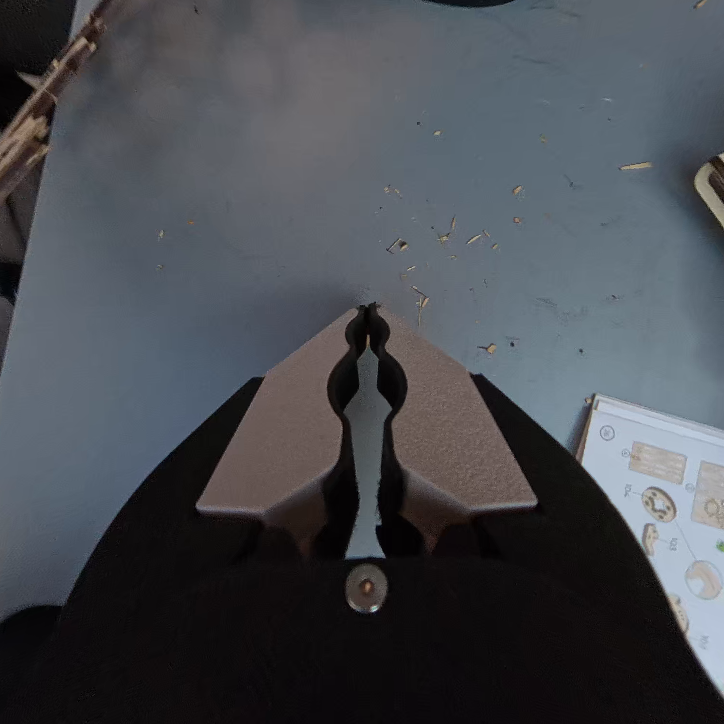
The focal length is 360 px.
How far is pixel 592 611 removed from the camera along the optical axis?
0.049 meters

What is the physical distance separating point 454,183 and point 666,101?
0.096 meters

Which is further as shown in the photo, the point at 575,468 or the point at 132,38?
the point at 132,38

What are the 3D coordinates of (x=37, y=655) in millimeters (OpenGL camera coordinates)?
(-146, -131, -176)

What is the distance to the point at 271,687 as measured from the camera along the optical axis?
0.045 meters

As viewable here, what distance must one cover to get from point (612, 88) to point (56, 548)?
341mm

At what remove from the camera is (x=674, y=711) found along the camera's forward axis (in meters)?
0.041

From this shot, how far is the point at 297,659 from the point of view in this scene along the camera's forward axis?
4.7 cm

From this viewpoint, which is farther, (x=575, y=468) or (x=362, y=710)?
(x=575, y=468)

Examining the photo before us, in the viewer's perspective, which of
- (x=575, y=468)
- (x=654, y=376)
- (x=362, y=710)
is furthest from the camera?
(x=654, y=376)

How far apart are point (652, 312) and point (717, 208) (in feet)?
0.151

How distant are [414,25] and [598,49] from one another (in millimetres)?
81

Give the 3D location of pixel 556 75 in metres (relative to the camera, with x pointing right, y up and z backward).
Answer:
(0.086, 0.127, -0.145)

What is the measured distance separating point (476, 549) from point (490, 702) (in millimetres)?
19

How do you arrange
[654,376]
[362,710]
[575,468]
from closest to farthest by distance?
[362,710]
[575,468]
[654,376]

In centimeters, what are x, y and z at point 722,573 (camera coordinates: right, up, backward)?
(15.3, -8.8, -15.2)

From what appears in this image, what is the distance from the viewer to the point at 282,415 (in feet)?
0.280

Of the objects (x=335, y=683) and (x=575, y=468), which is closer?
(x=335, y=683)

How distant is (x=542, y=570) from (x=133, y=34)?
252 millimetres

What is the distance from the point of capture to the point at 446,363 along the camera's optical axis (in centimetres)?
10.0

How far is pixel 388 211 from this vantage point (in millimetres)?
159

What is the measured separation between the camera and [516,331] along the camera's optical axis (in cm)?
16.0

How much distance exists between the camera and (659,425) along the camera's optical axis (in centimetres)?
15.6
